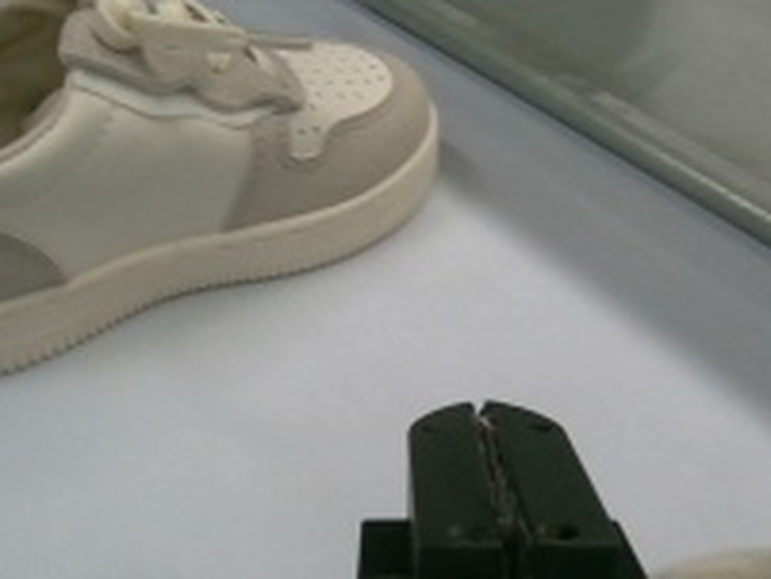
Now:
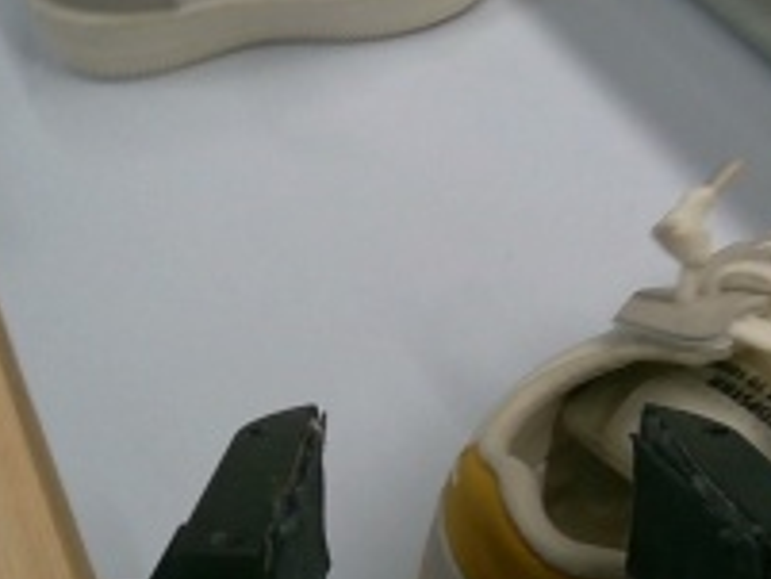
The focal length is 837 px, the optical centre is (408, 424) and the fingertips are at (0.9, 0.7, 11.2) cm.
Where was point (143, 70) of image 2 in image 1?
[22, 361]
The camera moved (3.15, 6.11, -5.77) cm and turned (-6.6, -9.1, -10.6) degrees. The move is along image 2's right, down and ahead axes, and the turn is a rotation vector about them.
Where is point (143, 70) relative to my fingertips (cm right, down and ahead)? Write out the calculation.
Same point in image 1: (22, 361)
Lens distortion: small
With the camera's turn undone = (22, 361) rotated by (6.6, 9.1, 10.6) degrees = (193, 214)
Parallax in y = 214 - 70 = 144 px
Pixels from centre = 214 - 424 = -210 px
Depth = (focal length * move down - pixels from centre * move ahead) / parallax = (837 * 6.11 - (-210) * (-5.77)) / 144 = (5114.07 - 1211.7) / 144 = 3902.37 / 144 = 27.1 cm
Right of the camera = (x - centre x) * depth / focal length = (143 - 408) * 27.1 / 837 = -8.6 cm
Down from the camera = (y - centre y) * depth / focal length = (70 - 424) * 27.1 / 837 = -11.5 cm
Offset = (right, down, depth) - fingertips = (-8.6, -11.5, 27.1) - (0.9, 0.7, 11.2) = (-9.5, -12.2, 15.9) cm
Would the fingertips close on that exact spot? no
